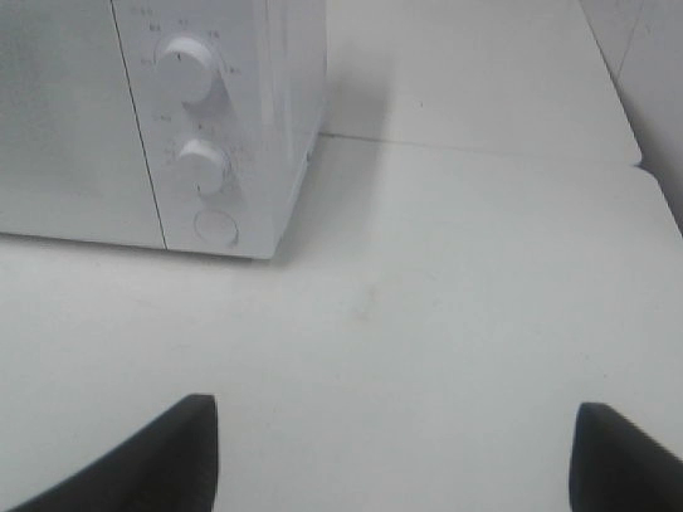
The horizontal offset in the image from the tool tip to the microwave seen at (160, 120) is 16.8 centimetres left.
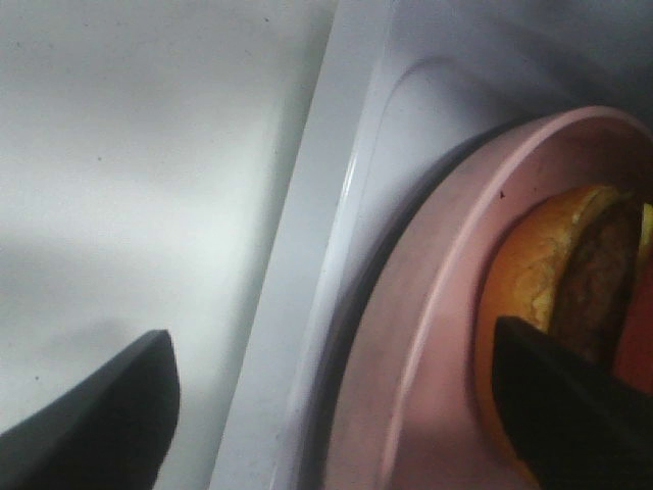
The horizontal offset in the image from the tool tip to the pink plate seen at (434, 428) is 3.5 centimetres right.
